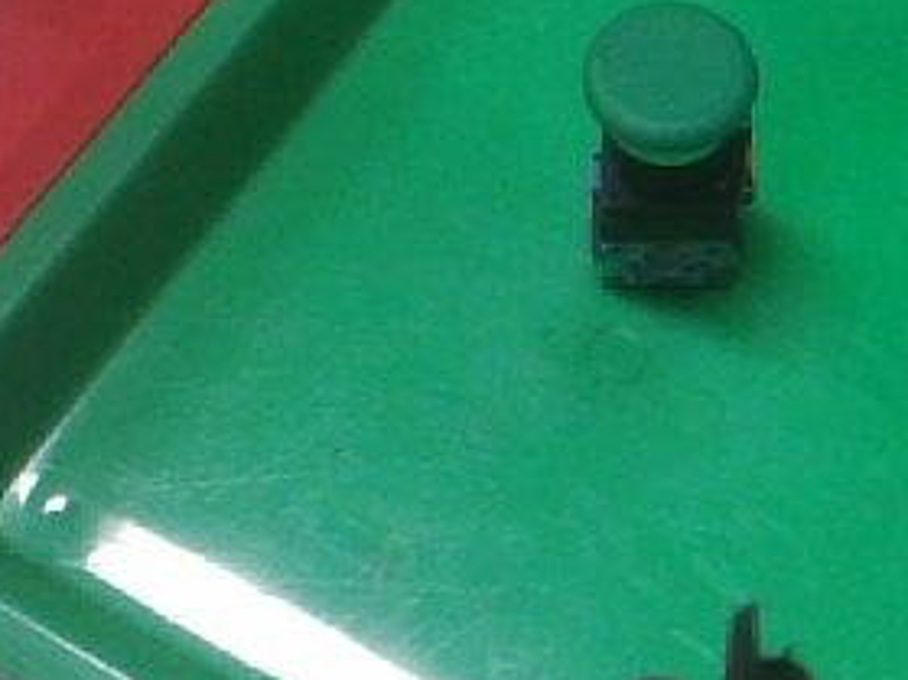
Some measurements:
Jaw opening for the green button in centimetres?
3.6
